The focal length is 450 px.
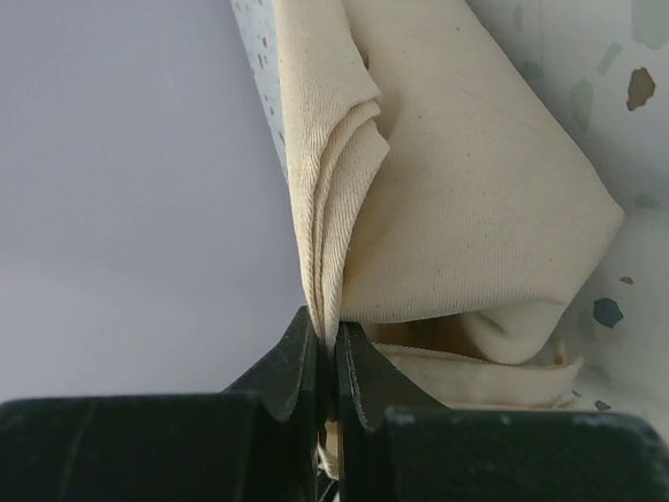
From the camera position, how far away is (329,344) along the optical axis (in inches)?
4.31

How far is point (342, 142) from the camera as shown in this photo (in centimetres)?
12.8

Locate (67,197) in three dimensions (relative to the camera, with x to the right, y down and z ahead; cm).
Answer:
(-40.1, -8.0, 67.5)

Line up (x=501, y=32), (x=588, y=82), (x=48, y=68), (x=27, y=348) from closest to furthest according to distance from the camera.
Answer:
(x=588, y=82)
(x=501, y=32)
(x=48, y=68)
(x=27, y=348)

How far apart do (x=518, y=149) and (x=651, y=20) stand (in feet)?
0.15

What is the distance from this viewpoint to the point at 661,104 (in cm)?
12.9

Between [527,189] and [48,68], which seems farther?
[48,68]

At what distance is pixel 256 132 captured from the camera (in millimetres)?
734

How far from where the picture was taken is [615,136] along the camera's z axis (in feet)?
0.48

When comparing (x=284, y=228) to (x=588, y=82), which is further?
(x=284, y=228)

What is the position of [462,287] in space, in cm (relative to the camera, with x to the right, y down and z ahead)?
(3.8, 1.1, 13.4)

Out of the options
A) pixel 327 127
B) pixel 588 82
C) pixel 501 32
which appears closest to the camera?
pixel 327 127

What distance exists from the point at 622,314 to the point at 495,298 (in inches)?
2.85

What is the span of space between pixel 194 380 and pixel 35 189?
0.43 meters

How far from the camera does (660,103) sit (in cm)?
12.9

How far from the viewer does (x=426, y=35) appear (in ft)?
0.55

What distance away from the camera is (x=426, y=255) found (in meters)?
0.14

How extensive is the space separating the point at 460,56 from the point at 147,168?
2.077ft

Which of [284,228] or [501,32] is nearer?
[501,32]

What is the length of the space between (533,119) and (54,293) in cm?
77.2

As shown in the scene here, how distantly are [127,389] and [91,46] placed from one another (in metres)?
0.57

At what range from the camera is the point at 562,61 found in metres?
0.15

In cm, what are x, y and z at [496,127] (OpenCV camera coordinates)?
(5.4, -4.1, 15.1)
